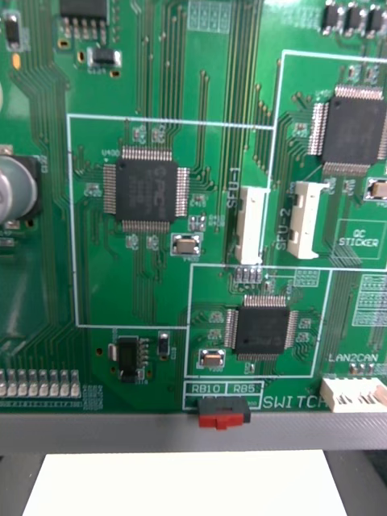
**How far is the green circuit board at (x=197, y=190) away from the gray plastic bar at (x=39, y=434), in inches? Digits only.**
2.3

